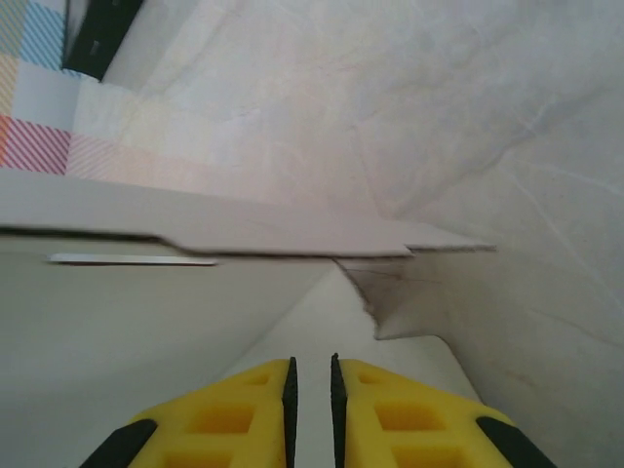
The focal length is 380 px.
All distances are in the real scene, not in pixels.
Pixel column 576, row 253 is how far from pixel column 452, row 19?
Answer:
7.7 cm
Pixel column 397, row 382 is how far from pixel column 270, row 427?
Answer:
2.7 cm
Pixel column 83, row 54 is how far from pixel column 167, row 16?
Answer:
16.7 cm
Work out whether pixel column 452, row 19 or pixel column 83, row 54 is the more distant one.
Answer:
pixel column 83, row 54
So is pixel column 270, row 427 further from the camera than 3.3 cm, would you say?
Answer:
yes
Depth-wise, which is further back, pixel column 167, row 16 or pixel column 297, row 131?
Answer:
pixel column 167, row 16
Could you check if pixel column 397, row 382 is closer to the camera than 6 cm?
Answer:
no
